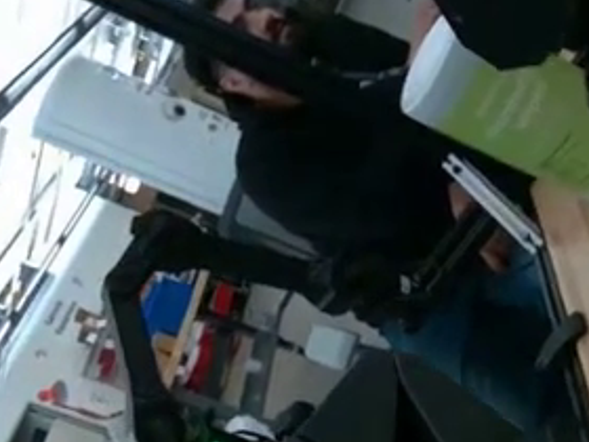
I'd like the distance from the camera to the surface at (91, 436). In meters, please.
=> Roughly 3.175 m.
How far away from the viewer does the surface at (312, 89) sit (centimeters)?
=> Maybe 77.1 cm.
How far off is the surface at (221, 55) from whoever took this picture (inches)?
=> Depth: 30.1 in.
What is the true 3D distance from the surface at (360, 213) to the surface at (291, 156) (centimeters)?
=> Somewhere around 12.5 cm.
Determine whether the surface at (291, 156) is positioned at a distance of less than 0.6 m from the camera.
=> no
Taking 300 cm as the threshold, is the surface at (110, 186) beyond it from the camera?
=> yes
